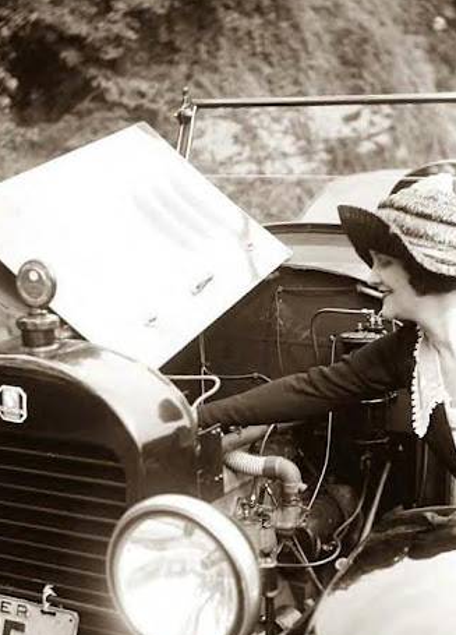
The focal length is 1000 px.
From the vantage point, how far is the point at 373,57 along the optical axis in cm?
803

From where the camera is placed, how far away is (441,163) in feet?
10.2

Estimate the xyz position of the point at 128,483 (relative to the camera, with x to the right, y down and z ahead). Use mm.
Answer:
(-183, 307, 1840)

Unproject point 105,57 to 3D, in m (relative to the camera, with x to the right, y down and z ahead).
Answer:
(-1.00, -2.11, 8.10)

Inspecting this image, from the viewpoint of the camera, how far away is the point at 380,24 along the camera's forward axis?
7.96 m

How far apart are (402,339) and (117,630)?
96cm

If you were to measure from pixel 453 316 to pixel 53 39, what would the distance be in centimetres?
654

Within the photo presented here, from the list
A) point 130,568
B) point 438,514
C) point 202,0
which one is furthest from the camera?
point 202,0

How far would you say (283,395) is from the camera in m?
2.43

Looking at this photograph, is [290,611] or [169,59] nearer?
[290,611]

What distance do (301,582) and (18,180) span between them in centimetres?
125

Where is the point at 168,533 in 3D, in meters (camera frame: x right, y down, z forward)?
(-0.10, 0.37, 1.69)

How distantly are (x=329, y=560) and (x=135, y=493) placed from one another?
807 mm

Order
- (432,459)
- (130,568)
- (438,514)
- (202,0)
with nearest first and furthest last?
(130,568) < (438,514) < (432,459) < (202,0)

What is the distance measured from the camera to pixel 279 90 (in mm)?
8039

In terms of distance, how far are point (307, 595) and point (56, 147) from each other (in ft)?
19.8

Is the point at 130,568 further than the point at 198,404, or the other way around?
the point at 198,404

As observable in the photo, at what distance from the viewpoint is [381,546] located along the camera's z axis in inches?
79.5

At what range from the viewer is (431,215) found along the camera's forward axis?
220cm

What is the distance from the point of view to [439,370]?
2.30 meters

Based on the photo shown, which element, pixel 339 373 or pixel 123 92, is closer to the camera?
pixel 339 373

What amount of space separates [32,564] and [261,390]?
2.33ft

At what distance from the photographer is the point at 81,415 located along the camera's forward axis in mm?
1853
